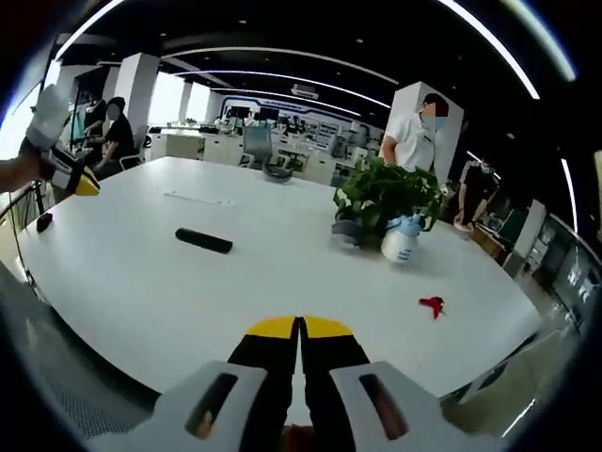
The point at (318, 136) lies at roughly 5.7 m from the camera.
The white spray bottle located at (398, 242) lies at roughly 0.5 m from the camera.
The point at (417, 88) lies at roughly 2.0 m from the camera.
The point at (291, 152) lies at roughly 2.9 m from the camera.
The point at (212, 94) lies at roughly 5.1 m from the camera.
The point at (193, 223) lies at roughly 0.5 m from the camera.
